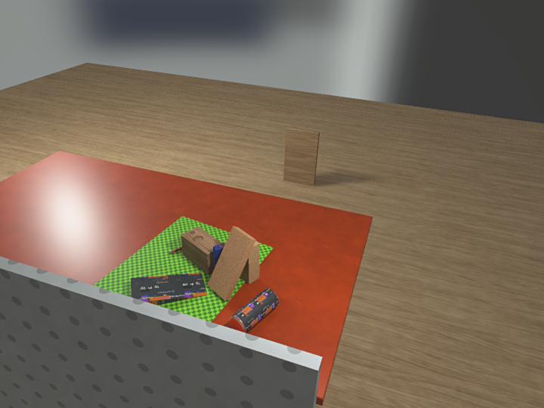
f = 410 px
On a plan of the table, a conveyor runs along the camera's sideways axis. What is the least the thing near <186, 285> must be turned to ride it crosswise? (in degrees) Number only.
72
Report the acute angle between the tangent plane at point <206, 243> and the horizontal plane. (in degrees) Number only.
2
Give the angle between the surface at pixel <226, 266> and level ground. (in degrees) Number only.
59
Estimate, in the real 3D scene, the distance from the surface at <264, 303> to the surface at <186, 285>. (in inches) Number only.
10
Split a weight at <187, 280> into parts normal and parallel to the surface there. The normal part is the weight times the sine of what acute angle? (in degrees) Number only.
82
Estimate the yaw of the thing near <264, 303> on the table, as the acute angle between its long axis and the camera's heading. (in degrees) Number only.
39
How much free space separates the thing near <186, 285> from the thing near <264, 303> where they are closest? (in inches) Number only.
5
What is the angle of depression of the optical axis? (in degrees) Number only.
32
